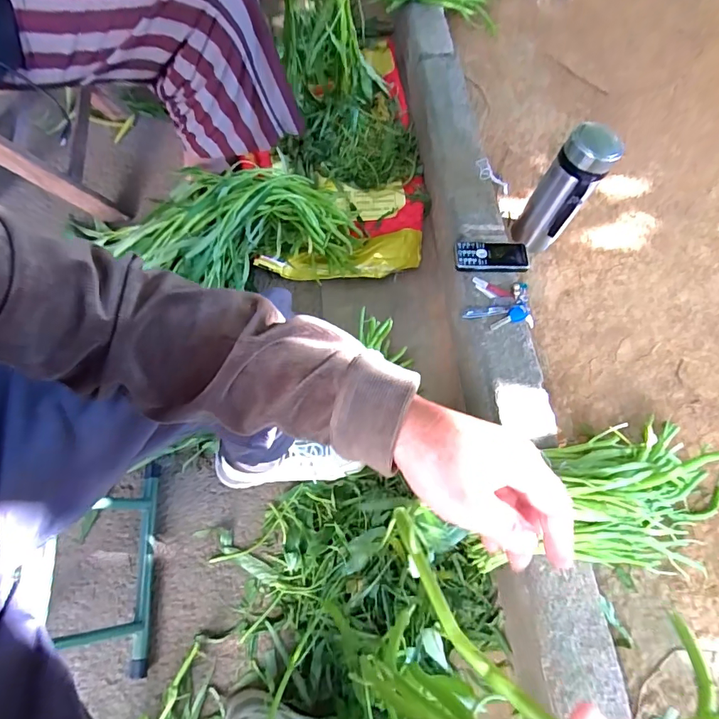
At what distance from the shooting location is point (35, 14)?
57.1cm

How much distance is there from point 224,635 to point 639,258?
1.01 meters

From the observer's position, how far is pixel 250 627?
0.68 meters

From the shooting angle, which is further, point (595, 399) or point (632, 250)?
point (632, 250)

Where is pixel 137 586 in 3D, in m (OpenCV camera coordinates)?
(-0.344, 0.352, 0.694)

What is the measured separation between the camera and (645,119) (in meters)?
1.09

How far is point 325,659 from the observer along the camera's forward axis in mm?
670

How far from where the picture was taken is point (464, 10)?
113.0cm

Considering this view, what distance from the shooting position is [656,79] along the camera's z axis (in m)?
1.14

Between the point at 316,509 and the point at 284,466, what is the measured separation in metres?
0.10

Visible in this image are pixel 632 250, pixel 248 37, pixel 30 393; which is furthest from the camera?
pixel 632 250

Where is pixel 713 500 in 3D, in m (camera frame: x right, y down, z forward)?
(0.549, 0.220, 0.711)

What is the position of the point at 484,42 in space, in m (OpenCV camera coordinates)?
(0.327, -0.836, 1.188)

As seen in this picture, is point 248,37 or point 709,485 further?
point 709,485

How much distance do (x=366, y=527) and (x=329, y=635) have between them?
161 mm

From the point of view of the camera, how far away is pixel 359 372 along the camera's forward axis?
0.26 metres

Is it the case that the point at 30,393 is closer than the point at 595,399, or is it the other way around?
the point at 30,393

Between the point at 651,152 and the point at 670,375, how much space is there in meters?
0.59

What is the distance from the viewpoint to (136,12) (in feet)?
1.85

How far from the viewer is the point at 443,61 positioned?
1.04 m

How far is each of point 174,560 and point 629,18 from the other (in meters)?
1.67

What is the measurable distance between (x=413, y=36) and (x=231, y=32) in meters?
0.67

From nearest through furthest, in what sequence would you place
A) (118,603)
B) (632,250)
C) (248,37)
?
(248,37) < (118,603) < (632,250)
